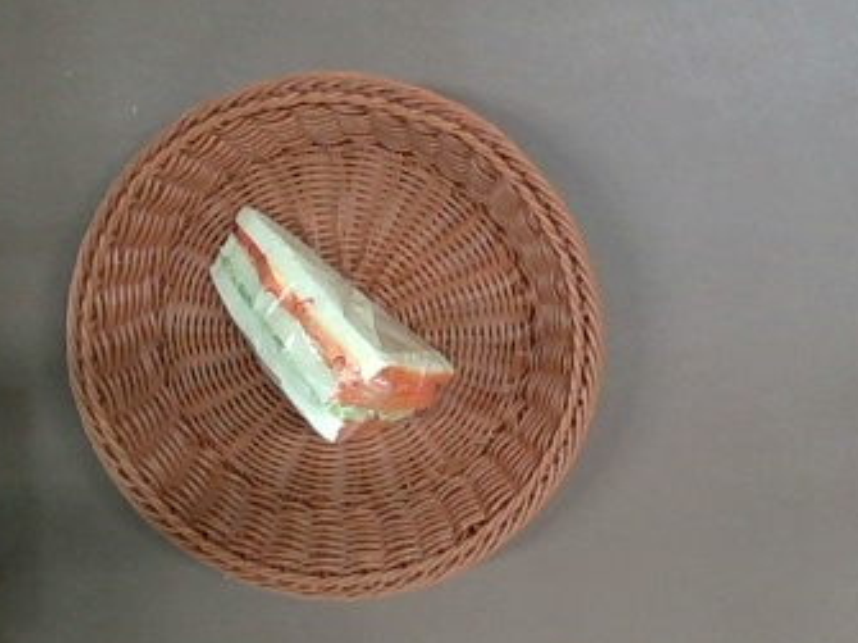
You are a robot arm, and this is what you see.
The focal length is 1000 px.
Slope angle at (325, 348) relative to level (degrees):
40°
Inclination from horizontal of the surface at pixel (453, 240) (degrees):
4°
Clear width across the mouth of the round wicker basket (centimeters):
27.2 cm
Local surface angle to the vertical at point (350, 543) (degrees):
39°
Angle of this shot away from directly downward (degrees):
11°
